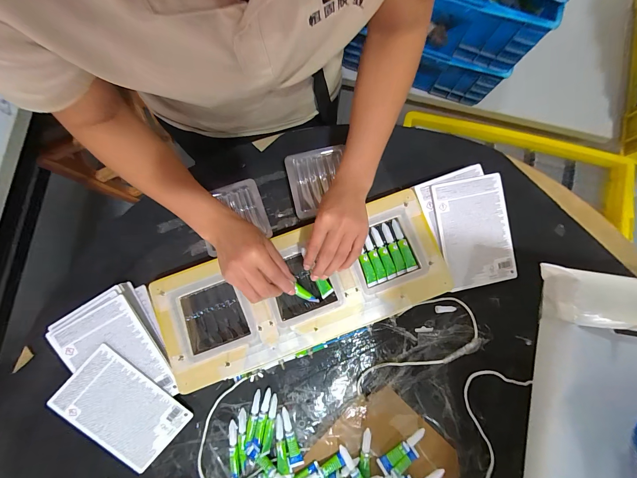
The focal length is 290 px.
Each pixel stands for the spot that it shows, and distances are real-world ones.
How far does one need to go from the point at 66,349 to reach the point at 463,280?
599 millimetres

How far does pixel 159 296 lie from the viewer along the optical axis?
425 millimetres

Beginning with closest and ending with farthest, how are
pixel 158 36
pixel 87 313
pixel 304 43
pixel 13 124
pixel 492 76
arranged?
pixel 158 36, pixel 304 43, pixel 87 313, pixel 13 124, pixel 492 76

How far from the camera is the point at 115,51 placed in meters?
0.230

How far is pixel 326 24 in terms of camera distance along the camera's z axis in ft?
0.900

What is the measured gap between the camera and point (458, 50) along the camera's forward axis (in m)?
0.580

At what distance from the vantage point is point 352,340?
456mm

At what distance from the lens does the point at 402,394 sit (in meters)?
0.444

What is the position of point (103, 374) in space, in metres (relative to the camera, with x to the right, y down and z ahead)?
(-0.311, 0.196, 0.418)

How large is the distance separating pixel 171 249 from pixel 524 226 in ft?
1.972

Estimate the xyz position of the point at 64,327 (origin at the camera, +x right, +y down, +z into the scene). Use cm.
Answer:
(-36.8, 12.8, 41.9)

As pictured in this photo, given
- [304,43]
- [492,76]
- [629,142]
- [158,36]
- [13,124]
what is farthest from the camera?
[629,142]

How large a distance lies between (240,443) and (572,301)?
469mm

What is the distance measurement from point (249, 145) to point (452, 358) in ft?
1.562

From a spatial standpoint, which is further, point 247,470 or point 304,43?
point 247,470

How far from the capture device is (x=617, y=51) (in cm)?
75.4

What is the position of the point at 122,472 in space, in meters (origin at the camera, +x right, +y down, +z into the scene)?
(-0.290, 0.346, 0.430)

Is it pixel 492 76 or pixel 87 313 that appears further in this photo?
pixel 492 76

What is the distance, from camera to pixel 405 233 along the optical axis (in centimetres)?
44.6

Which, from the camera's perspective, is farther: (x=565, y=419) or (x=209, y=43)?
(x=565, y=419)

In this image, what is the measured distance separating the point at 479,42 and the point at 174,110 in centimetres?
56.7

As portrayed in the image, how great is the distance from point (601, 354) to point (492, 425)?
219 mm

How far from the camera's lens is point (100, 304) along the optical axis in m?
0.426
